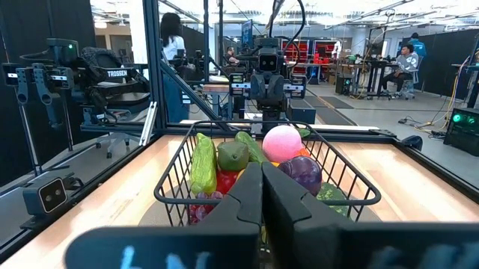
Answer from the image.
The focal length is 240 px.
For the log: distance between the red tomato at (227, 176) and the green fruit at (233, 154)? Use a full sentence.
In the real scene, the red tomato at (227, 176) and the green fruit at (233, 154) are separated by 1.6 inches, point to point.
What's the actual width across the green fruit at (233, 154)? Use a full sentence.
The green fruit at (233, 154) measures 1.8 inches across.
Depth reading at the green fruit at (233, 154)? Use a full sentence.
In this image, the depth of the green fruit at (233, 154) is roughly 13.8 inches.
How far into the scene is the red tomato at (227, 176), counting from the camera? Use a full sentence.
The camera is separated from the red tomato at (227, 176) by 14.5 inches.
